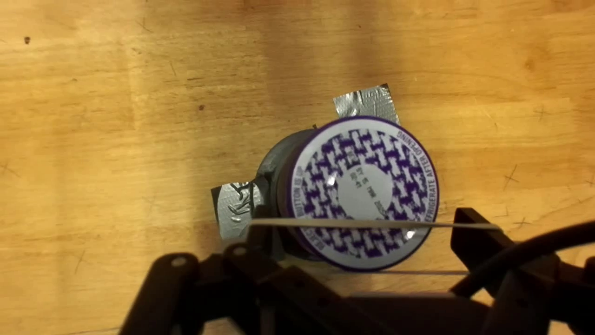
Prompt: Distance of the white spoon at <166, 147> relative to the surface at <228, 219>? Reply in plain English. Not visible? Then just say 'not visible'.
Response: not visible

